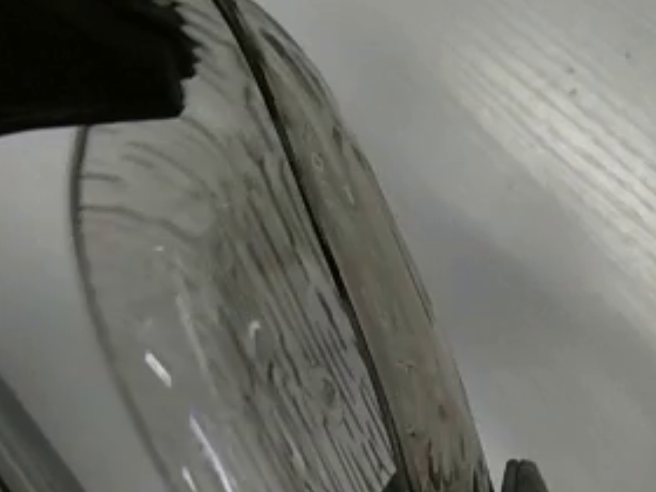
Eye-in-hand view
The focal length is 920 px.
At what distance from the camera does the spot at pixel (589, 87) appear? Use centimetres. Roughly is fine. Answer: 30 cm.
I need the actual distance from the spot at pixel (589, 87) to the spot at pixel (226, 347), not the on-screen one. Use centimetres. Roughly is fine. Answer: 15 cm.
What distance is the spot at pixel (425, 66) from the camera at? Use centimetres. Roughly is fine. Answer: 33 cm.
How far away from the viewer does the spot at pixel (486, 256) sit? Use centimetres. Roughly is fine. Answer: 30 cm.
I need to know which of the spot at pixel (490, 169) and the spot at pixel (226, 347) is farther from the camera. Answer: The spot at pixel (490, 169).
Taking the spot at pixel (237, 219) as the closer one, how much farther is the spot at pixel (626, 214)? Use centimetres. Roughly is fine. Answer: 8 cm.
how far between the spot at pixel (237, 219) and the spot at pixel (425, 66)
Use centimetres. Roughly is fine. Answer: 15 cm.
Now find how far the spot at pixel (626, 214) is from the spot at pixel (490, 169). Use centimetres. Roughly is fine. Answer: 5 cm.
